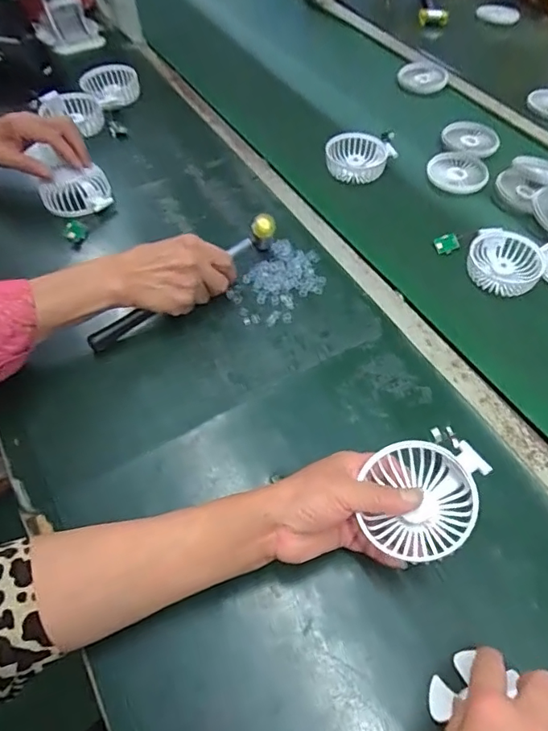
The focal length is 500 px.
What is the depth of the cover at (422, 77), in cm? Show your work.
Edge pixels: (396, 77), (448, 77)
Actual size: about 9.6 cm
Size in pixels = 448 - 396 = 52 px
Depth = focal length * actual size / size in pixels = 500 * 9.6 / 52 = 92.3 cm
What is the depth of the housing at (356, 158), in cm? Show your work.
Edge pixels: (325, 155), (398, 155)
Actual size: about 11.0 cm
Size in pixels = 398 - 325 = 73 px
Depth = focal length * actual size / size in pixels = 500 * 11.0 / 73 = 75.3 cm
